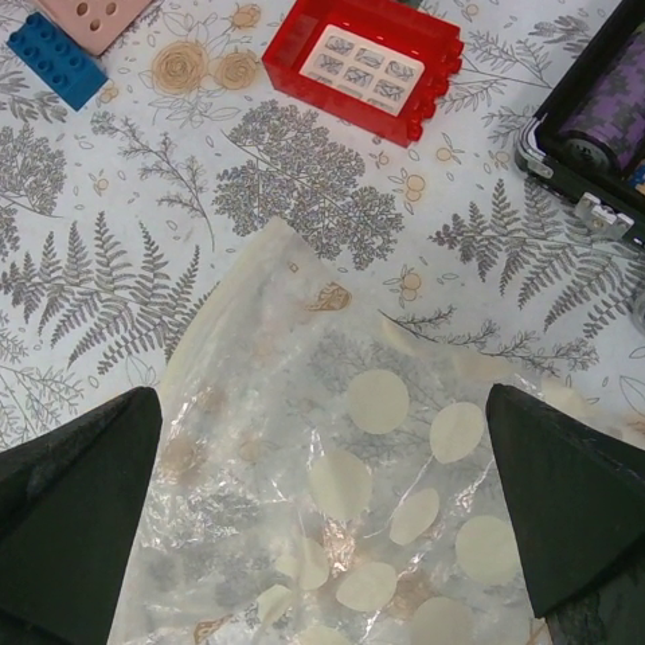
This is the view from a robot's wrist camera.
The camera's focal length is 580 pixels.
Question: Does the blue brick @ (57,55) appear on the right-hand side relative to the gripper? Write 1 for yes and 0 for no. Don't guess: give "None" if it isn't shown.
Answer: 0

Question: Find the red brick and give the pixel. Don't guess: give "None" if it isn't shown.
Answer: (362,66)

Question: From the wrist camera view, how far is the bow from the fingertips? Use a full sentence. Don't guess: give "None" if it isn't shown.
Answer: None

